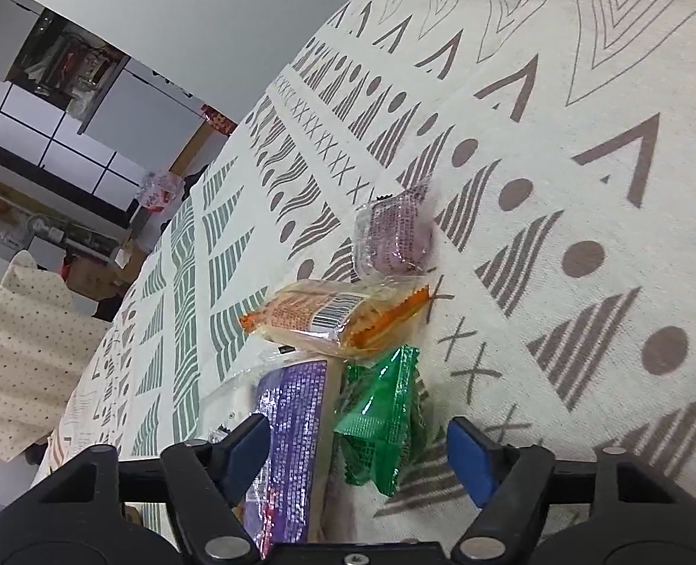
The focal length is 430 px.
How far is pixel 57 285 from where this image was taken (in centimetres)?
95.0

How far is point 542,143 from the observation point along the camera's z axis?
0.17 m

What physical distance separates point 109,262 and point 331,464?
10.344ft

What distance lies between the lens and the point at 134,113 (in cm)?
225.9

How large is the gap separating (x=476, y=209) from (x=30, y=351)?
1.03 meters

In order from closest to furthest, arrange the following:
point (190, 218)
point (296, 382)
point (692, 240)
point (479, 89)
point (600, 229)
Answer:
point (692, 240)
point (600, 229)
point (296, 382)
point (479, 89)
point (190, 218)

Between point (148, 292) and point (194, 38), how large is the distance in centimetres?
105.4

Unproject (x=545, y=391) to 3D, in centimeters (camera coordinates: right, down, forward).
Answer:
(6.7, 3.6, 13.2)

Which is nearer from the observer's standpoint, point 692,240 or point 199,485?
point 199,485

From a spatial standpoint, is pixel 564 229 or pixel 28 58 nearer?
pixel 564 229

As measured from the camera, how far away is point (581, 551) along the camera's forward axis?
0.05m

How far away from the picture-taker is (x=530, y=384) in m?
0.14

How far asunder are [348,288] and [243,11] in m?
1.35

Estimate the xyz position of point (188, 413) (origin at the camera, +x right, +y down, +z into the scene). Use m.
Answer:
(-0.128, 0.102, 0.317)

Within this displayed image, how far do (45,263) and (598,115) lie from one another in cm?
326.5

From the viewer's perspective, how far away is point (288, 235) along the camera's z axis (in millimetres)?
306

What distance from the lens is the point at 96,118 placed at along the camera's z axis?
7.180ft

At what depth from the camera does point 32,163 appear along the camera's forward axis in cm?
257.5

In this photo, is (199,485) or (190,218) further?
(190,218)

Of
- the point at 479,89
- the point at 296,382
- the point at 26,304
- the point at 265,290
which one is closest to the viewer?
the point at 296,382

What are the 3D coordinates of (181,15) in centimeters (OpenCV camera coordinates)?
(-52.6, -85.7, 111.6)

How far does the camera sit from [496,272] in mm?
168

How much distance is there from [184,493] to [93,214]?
3.60 metres
